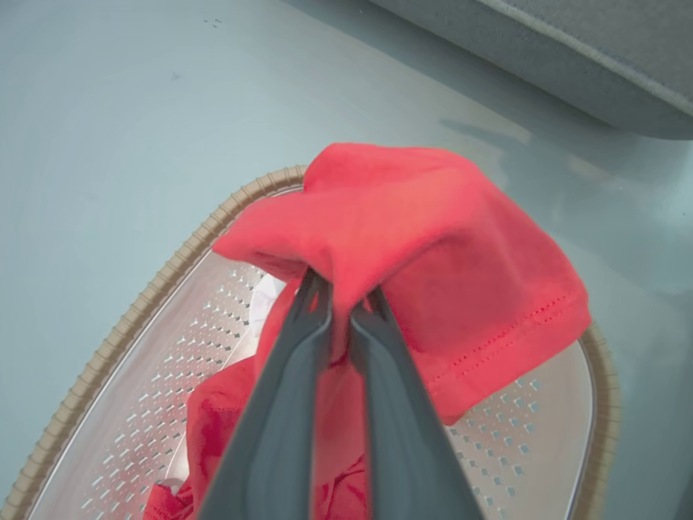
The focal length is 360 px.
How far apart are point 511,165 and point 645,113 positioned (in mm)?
112

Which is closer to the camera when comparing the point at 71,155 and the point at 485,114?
the point at 71,155

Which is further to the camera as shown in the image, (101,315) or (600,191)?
(600,191)

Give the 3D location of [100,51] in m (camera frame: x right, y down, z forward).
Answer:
(-0.260, -0.221, 0.350)

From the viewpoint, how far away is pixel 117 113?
1.095 ft

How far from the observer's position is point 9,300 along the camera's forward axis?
281 mm

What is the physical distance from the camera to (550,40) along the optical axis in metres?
0.27

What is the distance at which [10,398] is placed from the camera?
0.867 ft

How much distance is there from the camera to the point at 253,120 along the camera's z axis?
34.9cm

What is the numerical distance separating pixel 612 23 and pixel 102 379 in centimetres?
37.9

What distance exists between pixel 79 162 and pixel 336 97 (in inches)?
10.18

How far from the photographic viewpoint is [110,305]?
0.29 metres

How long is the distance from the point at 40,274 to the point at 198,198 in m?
0.15

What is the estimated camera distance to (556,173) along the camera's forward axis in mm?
369

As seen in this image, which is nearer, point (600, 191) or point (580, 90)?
point (580, 90)

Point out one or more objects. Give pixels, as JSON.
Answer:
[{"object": "basket", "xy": [157, 289]}]

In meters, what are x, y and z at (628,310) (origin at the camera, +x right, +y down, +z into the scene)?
(0.263, 0.047, 0.337)

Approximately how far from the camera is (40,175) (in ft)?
1.01
